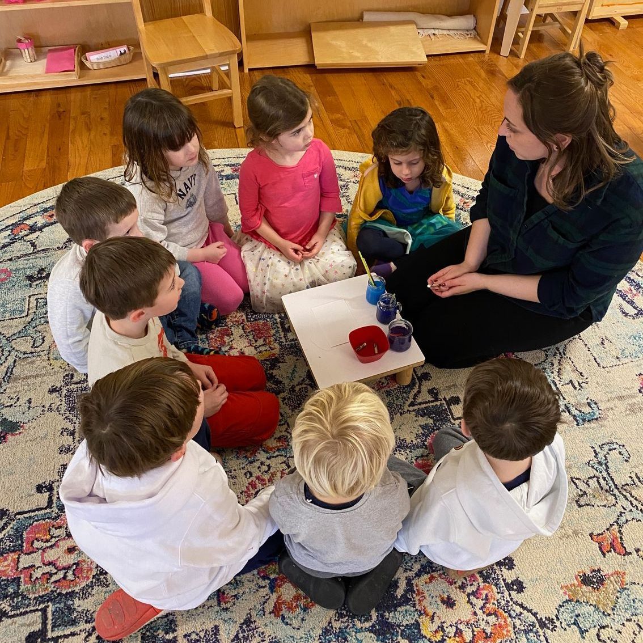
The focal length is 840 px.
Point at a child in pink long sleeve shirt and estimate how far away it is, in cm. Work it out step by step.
Position in the image: (287, 198)
Edge pixels: (276, 77), (282, 311)
Apparent span = √((282 - 276)² + (311 - 77)²) = 234 px
Real span ≈ 65.4 cm
Depth = focal length × real span / apparent span = 840 × 65.4 / 234 = 234.8 cm
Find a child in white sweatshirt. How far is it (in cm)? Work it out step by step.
Position in the image: (492, 472)
Edge pixels: (449, 569), (538, 369)
Apparent span = √((538 - 449)² + (569 - 369)²) = 219 px
Real span ≈ 43.3 cm
Depth = focal length × real span / apparent span = 840 × 43.3 / 219 = 166.1 cm
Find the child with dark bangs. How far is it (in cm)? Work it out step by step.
Position in the image: (181, 193)
Edge pixels: (138, 93), (231, 311)
Apparent span = √((231 - 138)² + (311 - 93)²) = 237 px
Real span ≈ 63.3 cm
Depth = focal length × real span / apparent span = 840 × 63.3 / 237 = 224.4 cm
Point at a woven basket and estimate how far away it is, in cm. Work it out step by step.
Position in the image: (110, 62)
Edge pixels: (87, 66), (133, 54)
Apparent span = √((133 - 87)² + (66 - 54)²) = 48 px
Real span ≈ 18.5 cm
Depth = focal length × real span / apparent span = 840 × 18.5 / 48 = 323.8 cm
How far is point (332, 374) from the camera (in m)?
2.037
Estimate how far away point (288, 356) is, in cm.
230.7
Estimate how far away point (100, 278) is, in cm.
179.8
